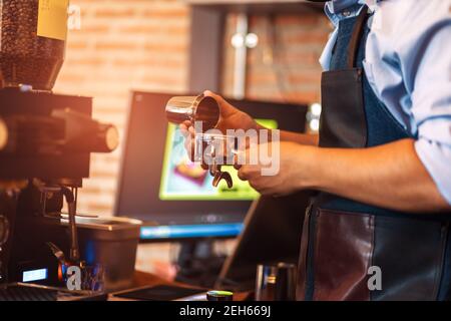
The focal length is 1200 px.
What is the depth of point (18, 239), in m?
1.89
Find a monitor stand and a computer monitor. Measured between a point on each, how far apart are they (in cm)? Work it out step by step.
Monitor stand: at (198, 263), depth ≈ 271.6 cm
Computer monitor: at (180, 180), depth ≈ 258.2 cm
Offset in the image plane ≈ 19.5 cm
Depth offset = 271.6 - 258.2 = 13.4 cm
Distance = sqrt(offset in the image plane^2 + depth offset^2) = sqrt(19.5^2 + 13.4^2) = 23.7 cm
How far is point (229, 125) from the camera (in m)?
1.99
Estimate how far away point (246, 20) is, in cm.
388.2
